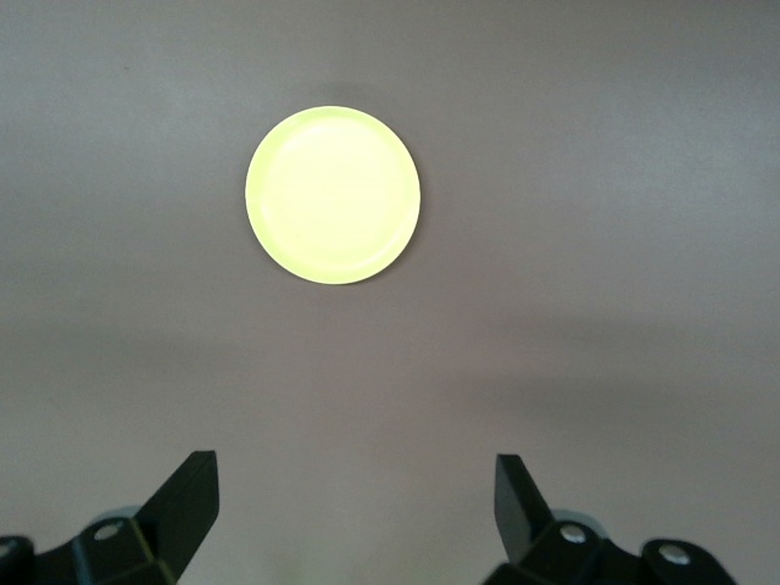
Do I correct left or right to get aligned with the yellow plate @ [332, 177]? Should be left.
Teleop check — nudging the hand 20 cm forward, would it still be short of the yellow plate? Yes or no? Yes.
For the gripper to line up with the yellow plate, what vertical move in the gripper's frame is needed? Go 14.4 cm up.
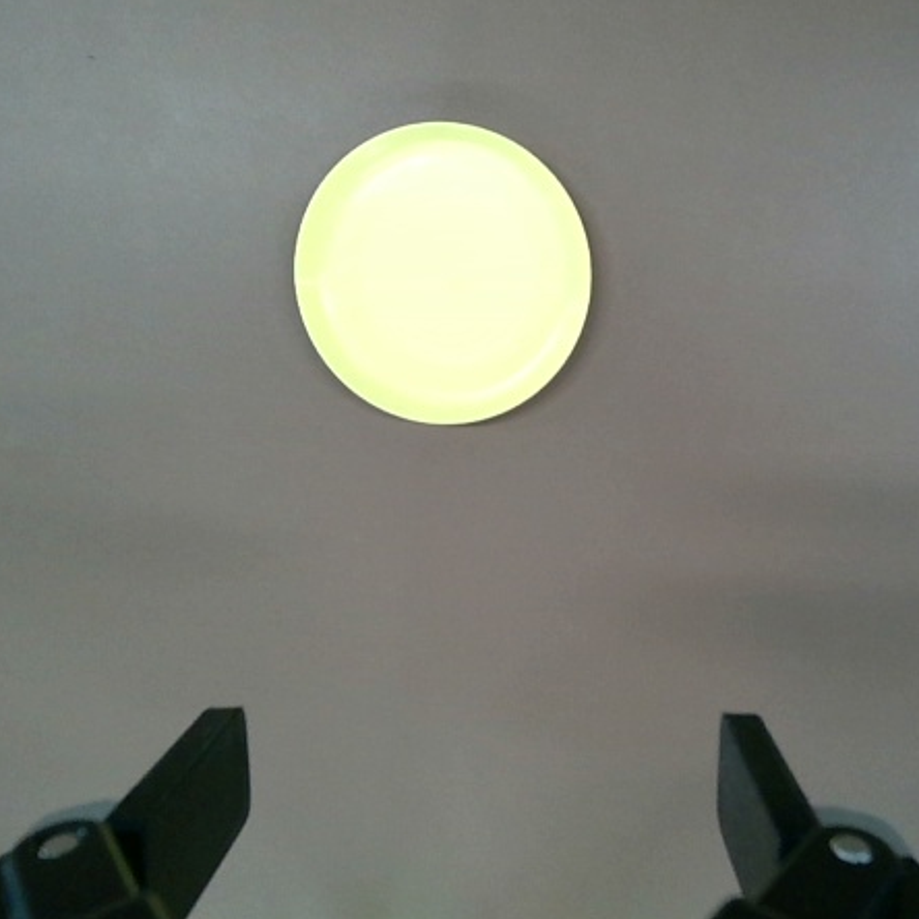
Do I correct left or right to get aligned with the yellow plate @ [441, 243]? Should be left.
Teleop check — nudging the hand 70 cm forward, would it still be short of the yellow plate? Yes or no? No.
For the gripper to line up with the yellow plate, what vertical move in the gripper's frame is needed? Go 14.4 cm up.
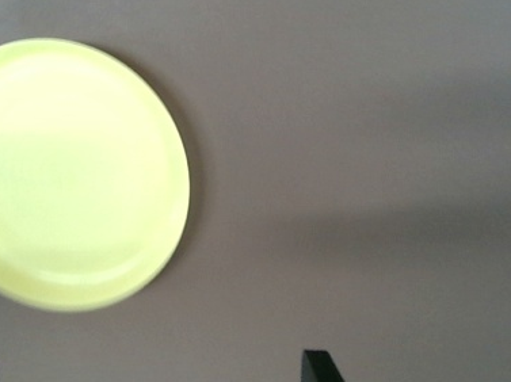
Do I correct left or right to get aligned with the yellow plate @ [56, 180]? Should be left.
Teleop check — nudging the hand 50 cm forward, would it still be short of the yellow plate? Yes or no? No.
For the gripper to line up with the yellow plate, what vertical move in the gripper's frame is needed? Go 3.2 cm up.
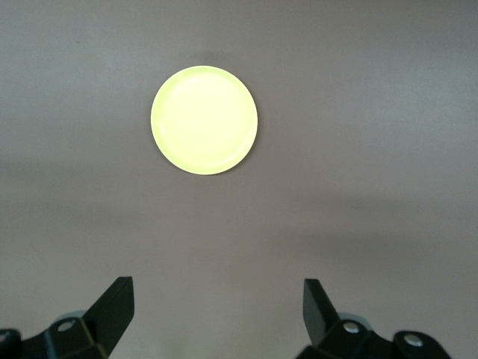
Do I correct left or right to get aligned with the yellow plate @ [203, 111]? Should be left.
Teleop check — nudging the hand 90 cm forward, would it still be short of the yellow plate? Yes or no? No.
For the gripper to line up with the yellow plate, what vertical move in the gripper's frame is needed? Go 13.9 cm up.
